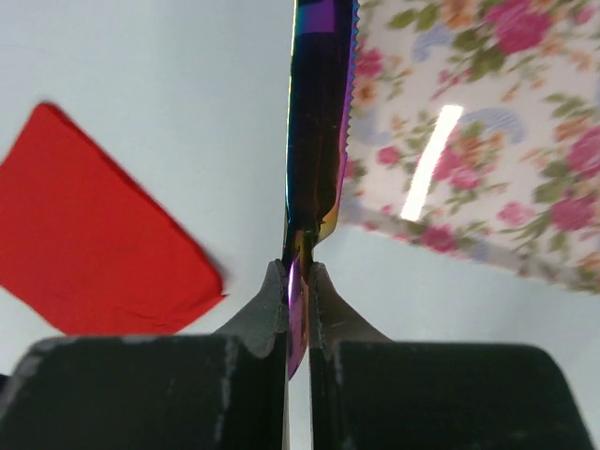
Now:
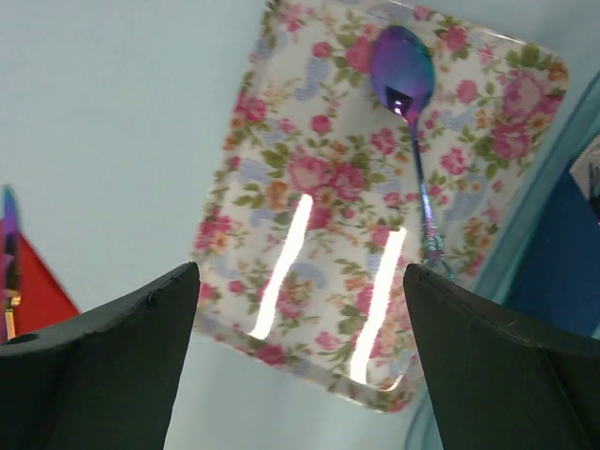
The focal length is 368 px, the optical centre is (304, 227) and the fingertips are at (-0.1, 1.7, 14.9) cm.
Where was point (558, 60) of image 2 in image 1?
out of view
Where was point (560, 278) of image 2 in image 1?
out of view
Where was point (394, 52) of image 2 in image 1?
out of view
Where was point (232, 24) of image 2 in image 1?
out of view
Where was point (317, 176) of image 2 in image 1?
out of view
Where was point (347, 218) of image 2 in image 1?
[579, 24]
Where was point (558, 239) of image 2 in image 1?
out of view
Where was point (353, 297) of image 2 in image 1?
[565, 150]
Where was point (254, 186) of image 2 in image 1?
out of view
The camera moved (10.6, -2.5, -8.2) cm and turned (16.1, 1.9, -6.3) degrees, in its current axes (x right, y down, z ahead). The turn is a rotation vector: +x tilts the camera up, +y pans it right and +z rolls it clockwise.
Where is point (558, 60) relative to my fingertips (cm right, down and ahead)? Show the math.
Match in image 1: out of view, so can't triangulate
Depth by eye ≈ 23.6 cm
Right of the camera ≈ 16.6 cm
Down from the camera ≈ -10.9 cm
Offset = (right, down, depth) − fingertips = (16.6, -10.9, 23.6) − (-0.1, 1.7, 14.9) = (16.7, -12.6, 8.7) cm
Between the fingers? no
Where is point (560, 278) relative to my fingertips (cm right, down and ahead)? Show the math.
Match in image 1: out of view, so can't triangulate
Depth by eye ≈ 24.8 cm
Right of the camera ≈ 17.5 cm
Down from the camera ≈ 3.5 cm
Offset = (right, down, depth) − fingertips = (17.5, 3.5, 24.8) − (-0.1, 1.7, 14.9) = (17.6, 1.8, 9.9) cm
Between the fingers? no
